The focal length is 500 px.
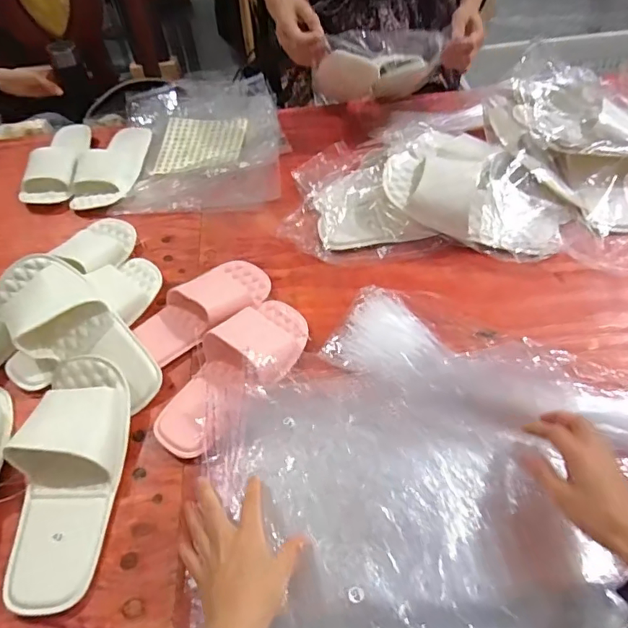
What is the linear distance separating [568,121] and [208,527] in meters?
0.760

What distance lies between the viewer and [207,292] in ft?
2.267

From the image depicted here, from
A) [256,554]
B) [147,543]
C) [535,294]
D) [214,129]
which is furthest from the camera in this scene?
[214,129]

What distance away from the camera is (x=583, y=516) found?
16.67 inches

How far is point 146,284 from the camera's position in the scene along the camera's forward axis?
2.369 ft

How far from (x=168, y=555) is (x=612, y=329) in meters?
0.602

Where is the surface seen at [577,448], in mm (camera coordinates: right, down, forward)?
(240, 123, 455)

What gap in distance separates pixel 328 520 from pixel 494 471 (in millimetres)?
185

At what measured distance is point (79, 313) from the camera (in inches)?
25.44

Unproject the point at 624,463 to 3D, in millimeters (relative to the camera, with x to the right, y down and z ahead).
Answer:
(332, 159, 533)

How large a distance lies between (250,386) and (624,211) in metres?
0.618

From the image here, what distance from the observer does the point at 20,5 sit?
1.097 m

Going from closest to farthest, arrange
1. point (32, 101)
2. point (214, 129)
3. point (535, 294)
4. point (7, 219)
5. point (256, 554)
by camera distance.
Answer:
point (256, 554) → point (535, 294) → point (7, 219) → point (214, 129) → point (32, 101)

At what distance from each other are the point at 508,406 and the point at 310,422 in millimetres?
226

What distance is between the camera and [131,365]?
0.612m

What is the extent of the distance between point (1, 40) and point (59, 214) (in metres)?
0.587

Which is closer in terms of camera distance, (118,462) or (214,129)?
(118,462)

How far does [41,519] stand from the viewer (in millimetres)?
525

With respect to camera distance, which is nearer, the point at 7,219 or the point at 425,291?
the point at 425,291

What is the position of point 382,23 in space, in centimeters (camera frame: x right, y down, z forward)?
(14.3, -60.3, 103.5)

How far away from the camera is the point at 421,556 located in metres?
0.491

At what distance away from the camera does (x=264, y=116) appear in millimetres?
985

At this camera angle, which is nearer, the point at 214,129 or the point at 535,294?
the point at 535,294
